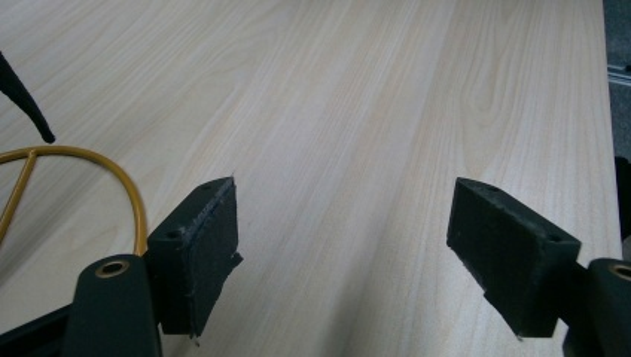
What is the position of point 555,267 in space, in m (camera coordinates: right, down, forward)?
(0.050, 0.018, 0.066)

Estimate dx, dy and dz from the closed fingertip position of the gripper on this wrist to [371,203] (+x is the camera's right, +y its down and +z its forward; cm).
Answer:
(1.9, 0.6, 5.6)

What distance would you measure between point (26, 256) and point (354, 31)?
0.249 meters

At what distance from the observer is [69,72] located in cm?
23.9

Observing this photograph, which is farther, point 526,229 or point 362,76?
point 362,76

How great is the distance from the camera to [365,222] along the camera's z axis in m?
0.163

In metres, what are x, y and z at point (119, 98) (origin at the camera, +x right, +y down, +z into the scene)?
(-0.134, -0.055, 0.221)

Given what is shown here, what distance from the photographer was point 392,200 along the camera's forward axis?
0.553 feet

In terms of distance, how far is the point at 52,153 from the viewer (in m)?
0.196

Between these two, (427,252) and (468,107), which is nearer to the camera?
(427,252)

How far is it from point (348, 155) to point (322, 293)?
0.257ft

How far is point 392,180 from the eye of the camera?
0.175 meters

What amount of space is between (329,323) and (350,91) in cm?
14.2

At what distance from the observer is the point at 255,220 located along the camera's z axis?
0.167 meters

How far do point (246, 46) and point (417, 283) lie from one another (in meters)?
0.203

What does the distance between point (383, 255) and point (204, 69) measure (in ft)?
0.590

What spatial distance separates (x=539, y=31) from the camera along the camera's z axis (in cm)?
23.7

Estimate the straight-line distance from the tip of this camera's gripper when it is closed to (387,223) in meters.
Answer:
0.058

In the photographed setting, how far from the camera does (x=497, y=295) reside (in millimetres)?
78

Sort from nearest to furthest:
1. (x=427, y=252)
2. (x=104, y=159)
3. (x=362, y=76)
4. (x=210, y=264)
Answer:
1. (x=210, y=264)
2. (x=427, y=252)
3. (x=104, y=159)
4. (x=362, y=76)

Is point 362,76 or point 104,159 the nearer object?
point 104,159

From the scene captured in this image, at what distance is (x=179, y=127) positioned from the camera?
0.204 meters

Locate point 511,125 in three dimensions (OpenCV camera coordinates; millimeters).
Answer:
(118, -31, 191)

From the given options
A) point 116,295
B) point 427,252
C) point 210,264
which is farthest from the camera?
point 427,252

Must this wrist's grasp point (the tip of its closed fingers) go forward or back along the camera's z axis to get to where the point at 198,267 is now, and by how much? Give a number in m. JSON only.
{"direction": "back", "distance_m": 0.040}

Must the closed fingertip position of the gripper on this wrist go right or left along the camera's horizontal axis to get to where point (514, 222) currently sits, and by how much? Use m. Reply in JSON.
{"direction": "right", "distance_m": 0.035}
